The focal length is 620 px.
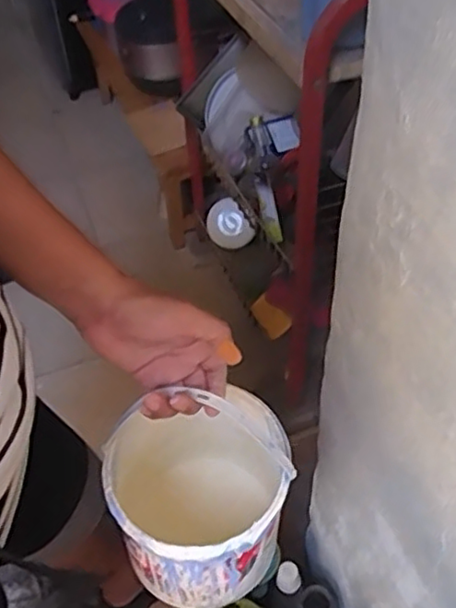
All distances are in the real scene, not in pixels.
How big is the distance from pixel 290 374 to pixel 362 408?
2.415 feet

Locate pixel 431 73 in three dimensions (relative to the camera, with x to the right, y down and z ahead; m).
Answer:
(0.131, -0.149, 0.390)

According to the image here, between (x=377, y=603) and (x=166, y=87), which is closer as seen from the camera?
(x=377, y=603)

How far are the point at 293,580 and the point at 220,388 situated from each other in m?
0.57

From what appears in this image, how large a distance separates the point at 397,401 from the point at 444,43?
0.33 metres

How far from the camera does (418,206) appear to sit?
0.45 metres

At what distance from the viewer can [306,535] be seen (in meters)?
1.11

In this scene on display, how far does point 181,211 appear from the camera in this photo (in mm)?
1895

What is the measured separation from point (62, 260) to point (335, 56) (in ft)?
1.89

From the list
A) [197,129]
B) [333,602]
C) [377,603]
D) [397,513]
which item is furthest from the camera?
[197,129]

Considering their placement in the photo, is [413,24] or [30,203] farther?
[30,203]

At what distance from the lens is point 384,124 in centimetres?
46.8

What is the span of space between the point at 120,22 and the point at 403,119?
1.77 meters

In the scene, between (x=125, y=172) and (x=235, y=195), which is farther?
(x=125, y=172)

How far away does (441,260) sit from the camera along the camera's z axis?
440mm

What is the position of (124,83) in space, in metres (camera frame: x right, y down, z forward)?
(-0.347, -0.749, 2.133)

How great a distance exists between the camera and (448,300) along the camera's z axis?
45.0cm

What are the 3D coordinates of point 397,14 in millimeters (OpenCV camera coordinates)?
(116, -198, 414)

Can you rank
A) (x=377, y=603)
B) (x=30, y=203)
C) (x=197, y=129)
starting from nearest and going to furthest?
(x=30, y=203) < (x=377, y=603) < (x=197, y=129)

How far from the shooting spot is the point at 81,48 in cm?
269.4

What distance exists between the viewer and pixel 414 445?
0.58 metres

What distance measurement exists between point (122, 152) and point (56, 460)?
6.549ft

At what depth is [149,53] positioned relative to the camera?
1902mm
